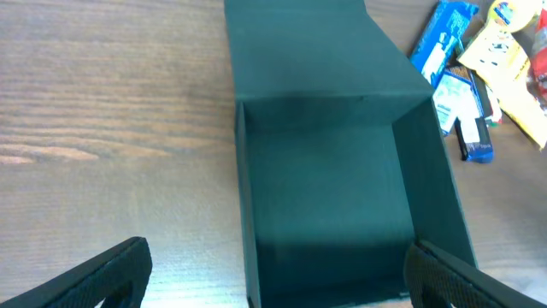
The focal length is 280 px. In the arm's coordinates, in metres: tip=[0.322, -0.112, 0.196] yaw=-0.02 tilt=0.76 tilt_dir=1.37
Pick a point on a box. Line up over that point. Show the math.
Box: pixel (348, 192)
Going straight down, the gripper lands at: (240, 242)
Offset right in the image: about 0.122 m
Offset up in the image: about 0.056 m
Image right, in the arm's axes = (cos(yaw), sin(yaw)) = (cos(-0.02), sin(-0.02)) = (1.000, -0.020)
Image up, in the arm's axes = (-sin(yaw), cos(yaw)) = (0.020, 1.000)
Move = offset right * image right + offset up * image up = 0.122 * (1.000, -0.020) + 0.056 * (0.020, 1.000) = (0.123, 0.054) m
New position = tip + move = (0.322, -0.112) + (0.123, 0.054) = (0.445, -0.058) m
Length of the move = sqrt(0.123^2 + 0.054^2) = 0.134 m
Already lined up (within 0.02 m)? 0.134 >= 0.02, so no
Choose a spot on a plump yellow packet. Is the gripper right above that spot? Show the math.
Plump yellow packet: pixel (494, 56)
Going straight down, the gripper lands at: (240, 242)
Offset right in the image: about 0.320 m
Offset up in the image: about 0.235 m
Image right, in the arm's axes = (cos(yaw), sin(yaw)) = (cos(-0.02), sin(-0.02)) = (1.000, -0.020)
Image up, in the arm's axes = (-sin(yaw), cos(yaw)) = (0.020, 1.000)
Move = offset right * image right + offset up * image up = 0.320 * (1.000, -0.020) + 0.235 * (0.020, 1.000) = (0.325, 0.229) m
New position = tip + move = (0.322, -0.112) + (0.325, 0.229) = (0.647, 0.117) m
Length of the move = sqrt(0.325^2 + 0.229^2) = 0.398 m
Lined up (within 0.02 m)? 0.398 >= 0.02, so no
